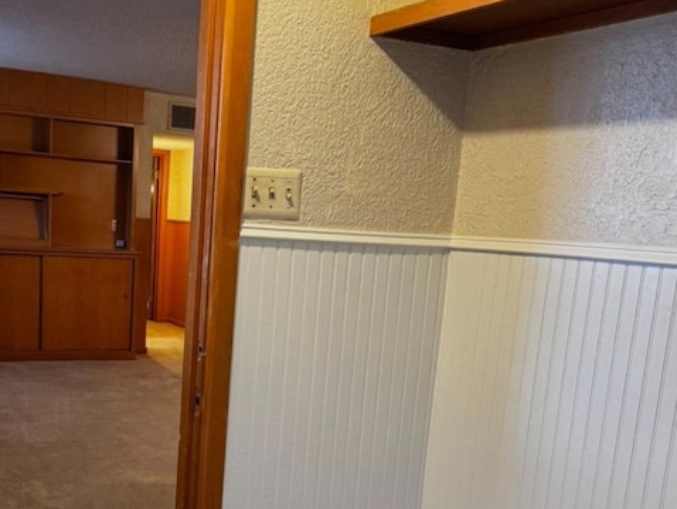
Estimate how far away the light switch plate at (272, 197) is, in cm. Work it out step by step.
Edges: (244, 194), (301, 194)
True size ≈ 12.6 cm
Size in the image = 301 − 244 = 57 px
Focal length ≈ 810 px
Distance = focal length × true size ÷ size in the image = 810 × 12.6 ÷ 57 = 179.1 cm
